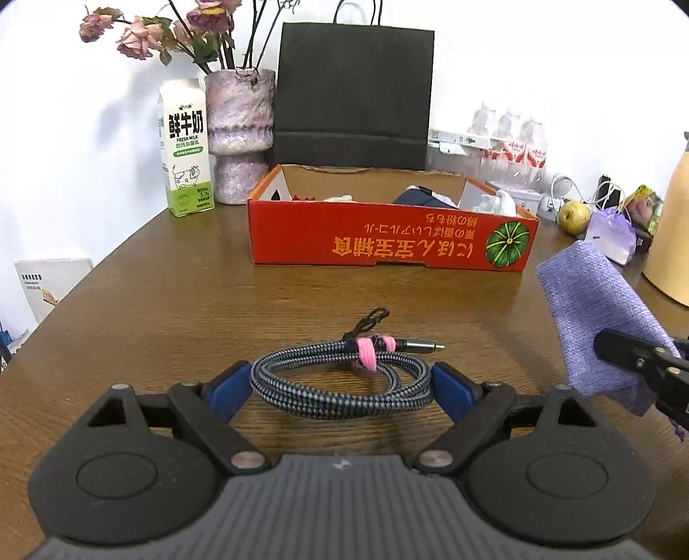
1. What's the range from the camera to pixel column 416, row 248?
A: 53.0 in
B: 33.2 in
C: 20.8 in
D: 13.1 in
D
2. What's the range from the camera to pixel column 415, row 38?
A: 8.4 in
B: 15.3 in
B
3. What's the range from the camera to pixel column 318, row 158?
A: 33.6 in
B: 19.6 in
B
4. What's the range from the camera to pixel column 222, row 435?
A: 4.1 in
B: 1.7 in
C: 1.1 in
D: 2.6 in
D
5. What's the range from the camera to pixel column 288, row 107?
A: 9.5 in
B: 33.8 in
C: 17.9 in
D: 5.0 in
C
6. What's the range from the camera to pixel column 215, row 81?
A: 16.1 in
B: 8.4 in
A
